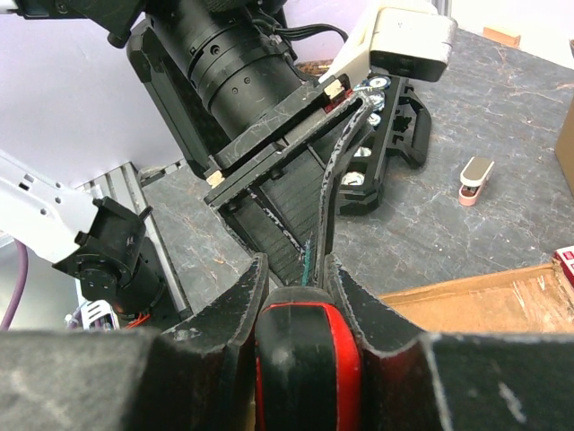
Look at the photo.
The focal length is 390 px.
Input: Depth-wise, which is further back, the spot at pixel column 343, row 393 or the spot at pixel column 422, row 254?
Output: spot at pixel column 422, row 254
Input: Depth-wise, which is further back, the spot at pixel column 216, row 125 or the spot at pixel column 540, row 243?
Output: spot at pixel column 216, row 125
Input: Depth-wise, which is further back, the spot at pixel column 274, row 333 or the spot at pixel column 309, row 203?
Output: spot at pixel column 309, row 203
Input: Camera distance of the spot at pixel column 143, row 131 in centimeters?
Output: 70.8
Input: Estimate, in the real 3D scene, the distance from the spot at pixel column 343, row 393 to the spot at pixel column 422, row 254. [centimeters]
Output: 42.2
